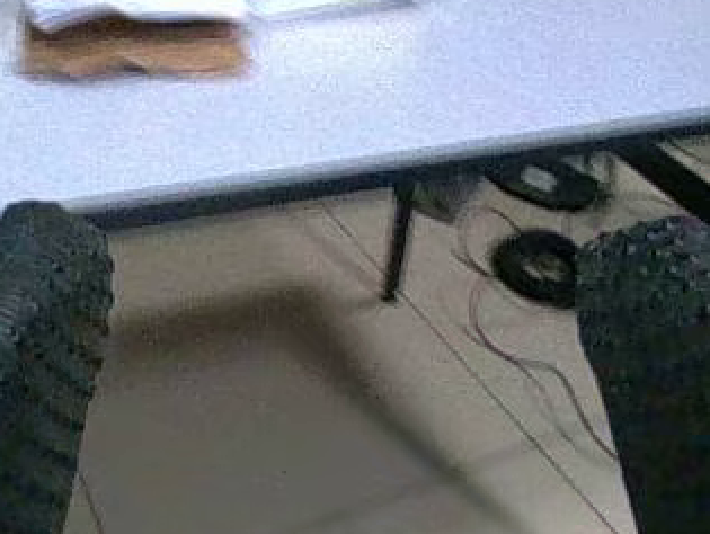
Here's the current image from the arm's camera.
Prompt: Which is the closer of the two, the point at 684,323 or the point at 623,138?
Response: the point at 684,323

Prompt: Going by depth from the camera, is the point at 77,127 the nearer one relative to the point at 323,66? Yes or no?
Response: yes

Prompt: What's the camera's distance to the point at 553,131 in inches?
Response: 14.5 inches

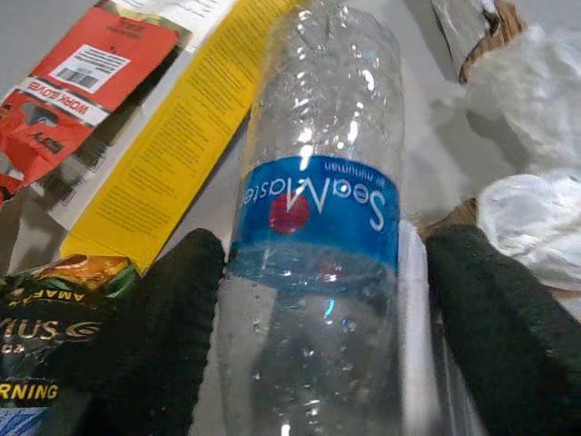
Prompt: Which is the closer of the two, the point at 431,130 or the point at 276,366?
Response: the point at 276,366

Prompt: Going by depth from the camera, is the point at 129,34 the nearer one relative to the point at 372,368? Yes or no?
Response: no

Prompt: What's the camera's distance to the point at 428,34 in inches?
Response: 7.1 inches

